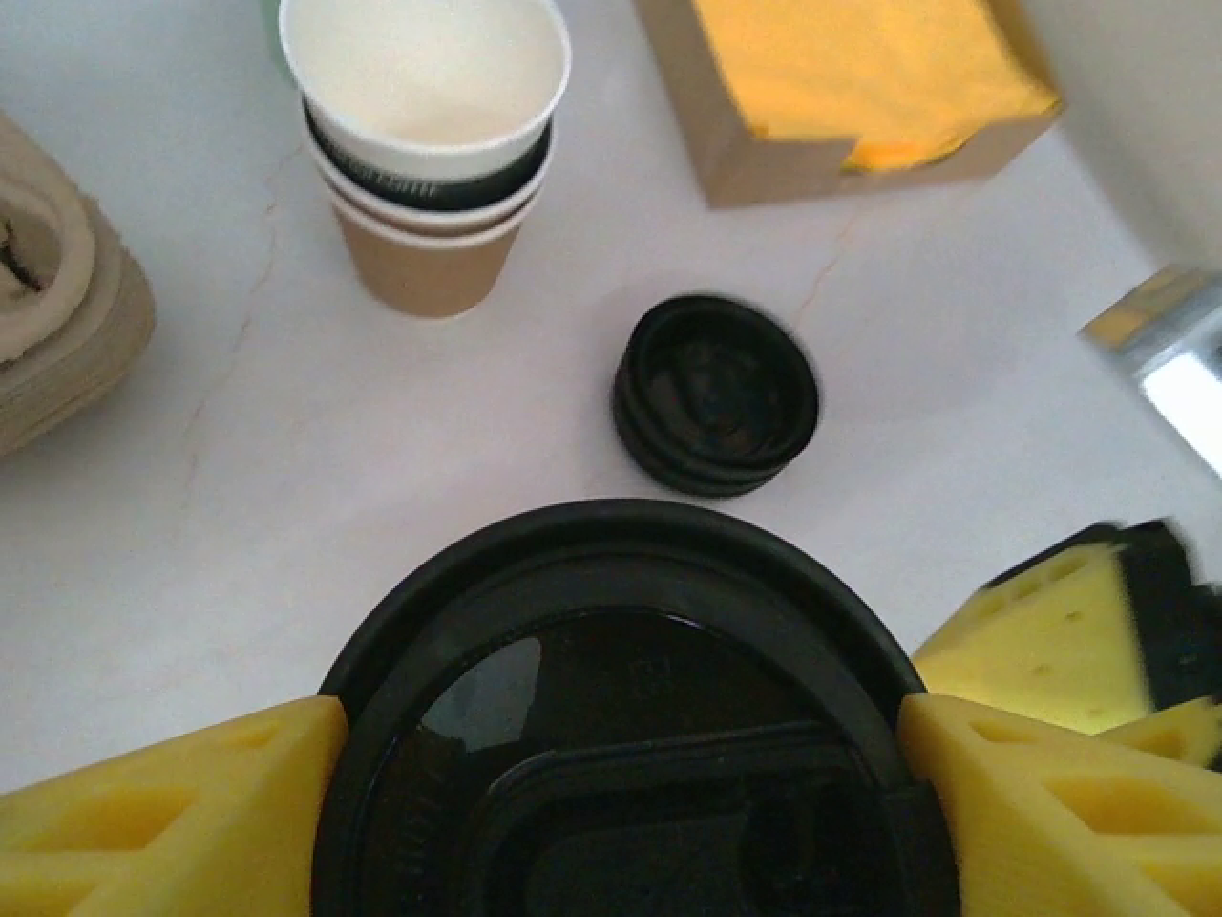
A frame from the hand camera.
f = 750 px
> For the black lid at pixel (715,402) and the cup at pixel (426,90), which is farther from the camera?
the black lid
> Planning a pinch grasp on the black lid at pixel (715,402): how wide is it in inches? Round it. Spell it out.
three inches
